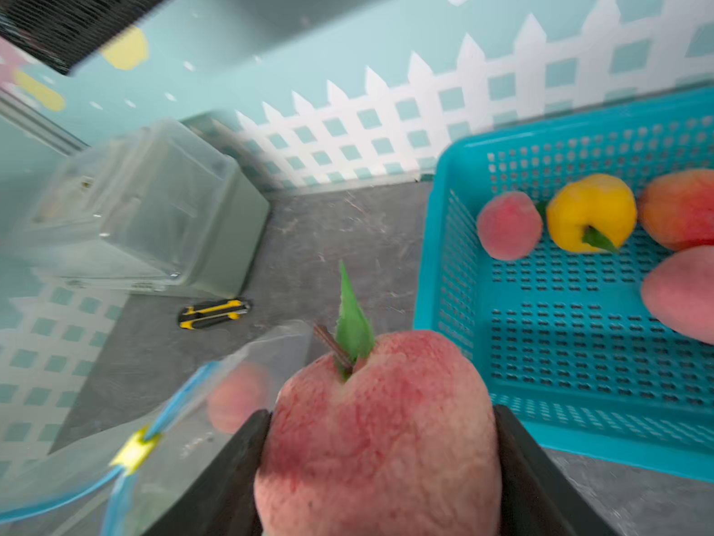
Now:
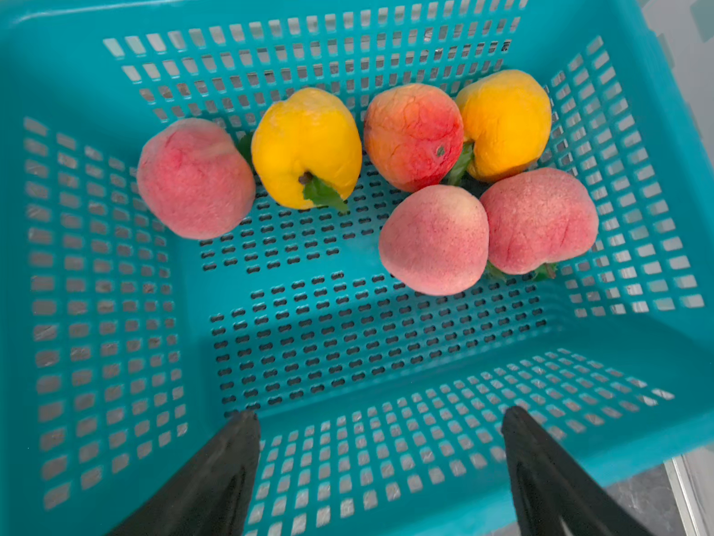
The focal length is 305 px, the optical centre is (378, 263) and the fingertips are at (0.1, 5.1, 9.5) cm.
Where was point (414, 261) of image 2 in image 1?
[681, 300]
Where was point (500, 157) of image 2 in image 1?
out of view
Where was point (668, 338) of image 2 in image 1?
out of view
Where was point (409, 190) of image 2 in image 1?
[681, 248]
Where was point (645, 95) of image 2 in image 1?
out of view
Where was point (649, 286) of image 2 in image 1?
out of view
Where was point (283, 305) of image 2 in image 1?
[544, 316]
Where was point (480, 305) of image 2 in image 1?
out of view
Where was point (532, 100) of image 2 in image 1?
out of view
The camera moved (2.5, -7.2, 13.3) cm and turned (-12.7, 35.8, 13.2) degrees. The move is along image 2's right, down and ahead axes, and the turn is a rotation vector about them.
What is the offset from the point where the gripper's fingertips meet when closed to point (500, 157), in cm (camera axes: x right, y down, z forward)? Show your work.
Same point in image 1: out of view, so can't triangulate
Depth: about 22.0 cm
Right of the camera: about 8.8 cm
Down from the camera: about -7.1 cm
Offset = (right, down, depth) - fingertips = (8.8, -7.1, 22.0) - (0.1, 5.1, 9.5) = (8.7, -12.2, 12.5) cm
Between the fingers? no
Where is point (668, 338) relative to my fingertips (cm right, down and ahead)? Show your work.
Same point in image 1: out of view, so can't triangulate
Depth: about 18.4 cm
Right of the camera: about 17.5 cm
Down from the camera: about 4.2 cm
Offset = (right, down, depth) - fingertips = (17.5, 4.2, 18.4) - (0.1, 5.1, 9.5) = (17.4, -0.9, 8.9) cm
Between the fingers? no
